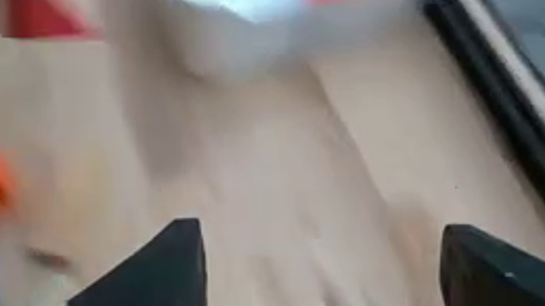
Prompt: Does pixel column 434, row 304 fall at a range of less than 60 centimetres from the camera?
Response: Yep

Prompt: What depth would a depth sensor at the camera report for pixel column 221, row 139? Give it in cm.
Response: Maybe 43.4 centimetres.

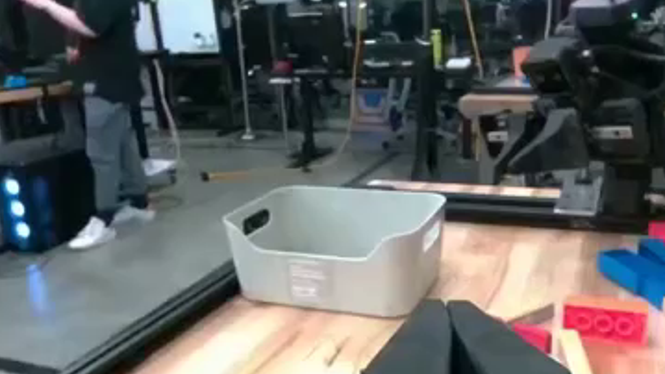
Prompt: Does pixel column 614, row 100 fall at a range of less than 100 centimetres from the camera?
Response: Yep

Prompt: What depth would a depth sensor at the camera report for pixel column 36, row 224? Give it in cm.
Response: Maybe 315.8 centimetres.

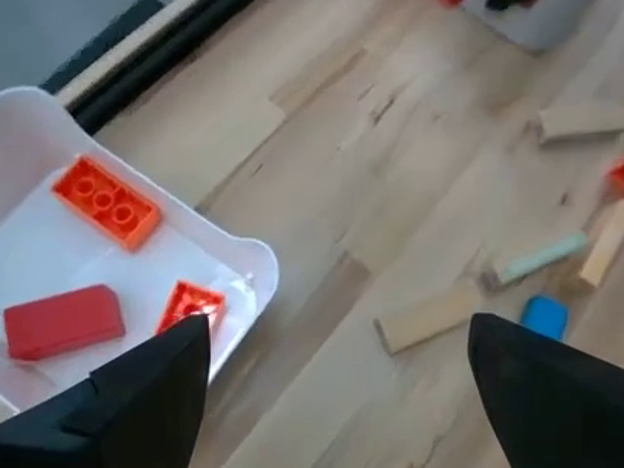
Prompt: Does pixel column 554, row 456 fall at a range of less than 3.7 centimetres from the camera?
Response: Nope

Prompt: What depth would a depth sensor at the camera report for pixel column 325, row 256? Give it in cm.
Response: Maybe 35.7 centimetres.

